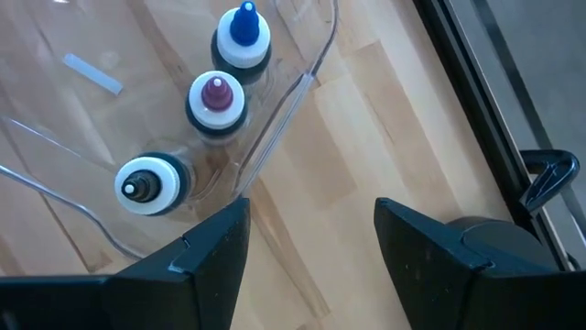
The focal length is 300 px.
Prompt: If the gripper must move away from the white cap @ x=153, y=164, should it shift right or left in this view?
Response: right

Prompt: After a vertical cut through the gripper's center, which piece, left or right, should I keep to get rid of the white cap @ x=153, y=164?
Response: right

